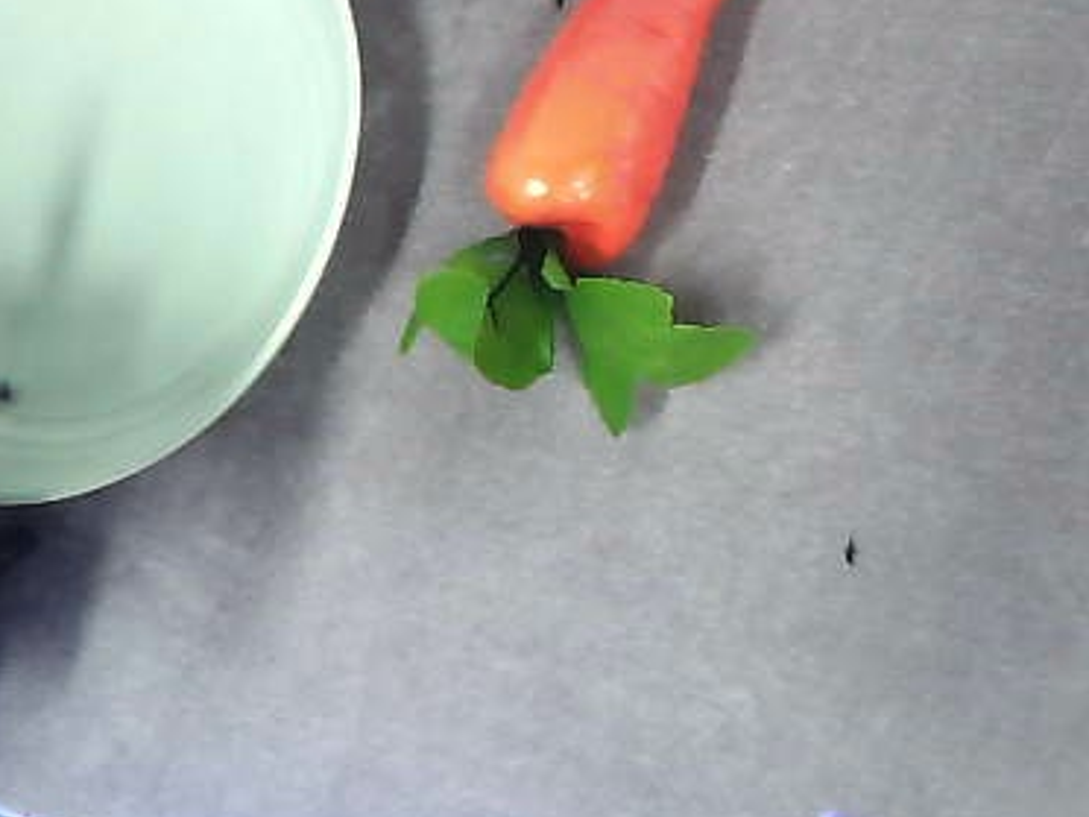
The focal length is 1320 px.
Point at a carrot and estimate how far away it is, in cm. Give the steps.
Pixel: (589, 133)
Opposite edges: (559, 32), (689, 92)
Span in the image = sqrt((689 - 559)^2 + (92 - 32)^2) = 143 px
Physical span: about 3.5 cm
Distance from the camera = focal length * physical span / span in the image = 1320 * 3.5 / 143 = 32.3 cm
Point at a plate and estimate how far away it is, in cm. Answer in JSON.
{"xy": [62, 133], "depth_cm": 40.1}
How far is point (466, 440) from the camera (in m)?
0.35
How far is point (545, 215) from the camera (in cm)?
31.0
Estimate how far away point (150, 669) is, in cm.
37.1
